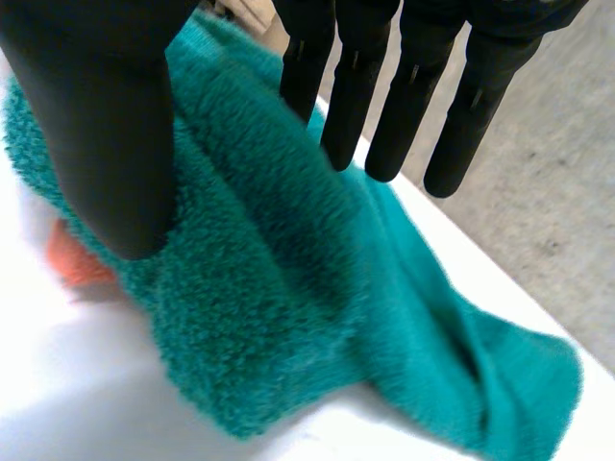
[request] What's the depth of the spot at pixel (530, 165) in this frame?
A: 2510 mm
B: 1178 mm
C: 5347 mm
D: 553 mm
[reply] D
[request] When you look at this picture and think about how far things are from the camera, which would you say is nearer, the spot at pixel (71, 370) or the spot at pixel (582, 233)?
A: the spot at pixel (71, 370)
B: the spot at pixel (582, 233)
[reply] A
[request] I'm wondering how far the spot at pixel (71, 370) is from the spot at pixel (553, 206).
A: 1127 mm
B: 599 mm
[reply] B
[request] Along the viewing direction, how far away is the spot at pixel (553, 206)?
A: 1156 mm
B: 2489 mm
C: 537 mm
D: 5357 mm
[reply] C
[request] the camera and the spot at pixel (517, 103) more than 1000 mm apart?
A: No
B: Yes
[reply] A
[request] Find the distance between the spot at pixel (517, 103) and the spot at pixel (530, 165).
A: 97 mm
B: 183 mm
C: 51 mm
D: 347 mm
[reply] A
